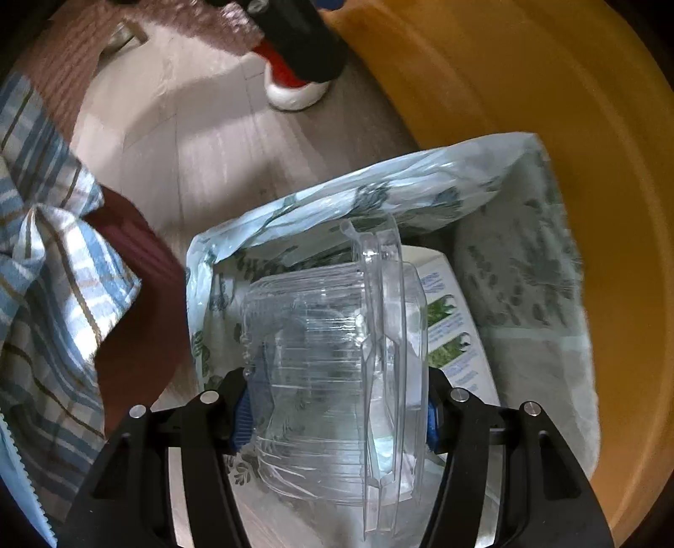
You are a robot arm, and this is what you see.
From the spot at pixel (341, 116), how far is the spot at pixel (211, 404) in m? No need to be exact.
The distance separating the spot at pixel (341, 116) and the spot at pixel (211, 404) is roughly 0.39 m.
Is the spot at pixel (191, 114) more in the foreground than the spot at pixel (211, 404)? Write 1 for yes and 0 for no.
0
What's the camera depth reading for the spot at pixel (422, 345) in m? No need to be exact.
The camera is separated from the spot at pixel (422, 345) by 0.09 m.
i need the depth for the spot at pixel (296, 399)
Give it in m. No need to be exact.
From the viewpoint of this photo, the spot at pixel (296, 399) is 0.09 m away.
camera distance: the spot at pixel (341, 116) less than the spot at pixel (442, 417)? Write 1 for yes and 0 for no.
0
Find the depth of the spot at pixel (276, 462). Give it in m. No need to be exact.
The spot at pixel (276, 462) is at a depth of 0.09 m.
